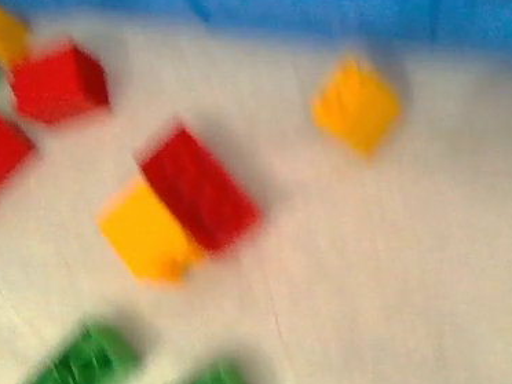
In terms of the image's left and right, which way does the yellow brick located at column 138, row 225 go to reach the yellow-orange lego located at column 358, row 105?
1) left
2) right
2) right
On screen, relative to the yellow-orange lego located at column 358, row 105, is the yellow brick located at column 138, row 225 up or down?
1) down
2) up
1) down
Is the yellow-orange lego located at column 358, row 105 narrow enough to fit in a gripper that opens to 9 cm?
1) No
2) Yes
2) Yes
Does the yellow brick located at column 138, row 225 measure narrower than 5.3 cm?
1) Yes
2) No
1) Yes
